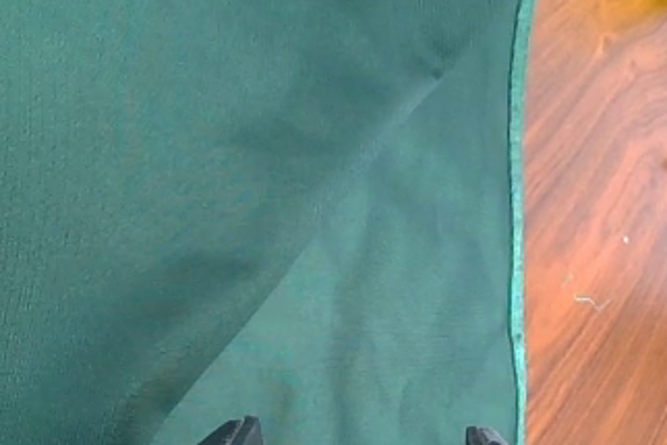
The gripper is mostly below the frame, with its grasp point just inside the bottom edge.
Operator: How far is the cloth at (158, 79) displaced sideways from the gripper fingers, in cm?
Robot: 5.1 cm to the left
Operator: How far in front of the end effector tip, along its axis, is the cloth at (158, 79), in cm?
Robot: approx. 9.0 cm
